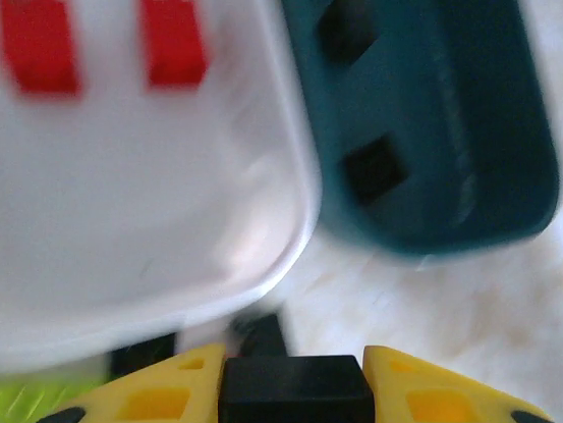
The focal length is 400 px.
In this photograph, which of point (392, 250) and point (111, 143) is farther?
point (111, 143)

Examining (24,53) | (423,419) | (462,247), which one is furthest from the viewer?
(462,247)

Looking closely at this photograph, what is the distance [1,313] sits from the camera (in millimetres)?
187

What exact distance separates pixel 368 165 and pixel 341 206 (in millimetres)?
70

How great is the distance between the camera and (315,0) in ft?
0.902

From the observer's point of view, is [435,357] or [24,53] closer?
[24,53]

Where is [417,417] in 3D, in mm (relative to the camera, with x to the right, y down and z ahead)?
(24, 36, 68)

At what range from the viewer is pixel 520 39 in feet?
0.828

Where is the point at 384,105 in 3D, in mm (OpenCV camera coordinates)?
(73, -74, 281)

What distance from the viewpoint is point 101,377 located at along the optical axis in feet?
0.615

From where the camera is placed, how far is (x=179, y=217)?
22.3 centimetres

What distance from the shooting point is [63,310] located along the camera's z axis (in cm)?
19.6

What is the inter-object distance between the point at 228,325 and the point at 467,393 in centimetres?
17.1

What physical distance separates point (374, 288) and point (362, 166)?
7.9cm

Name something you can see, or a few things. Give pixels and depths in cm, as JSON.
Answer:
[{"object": "teal tray", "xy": [452, 126], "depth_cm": 29.7}, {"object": "black brick", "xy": [294, 407], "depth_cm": 6.7}, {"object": "white tray", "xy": [126, 228], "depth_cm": 21.3}]

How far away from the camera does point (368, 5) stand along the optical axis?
252 mm

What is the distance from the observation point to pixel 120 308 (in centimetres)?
20.2

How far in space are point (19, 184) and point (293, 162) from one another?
0.136 m
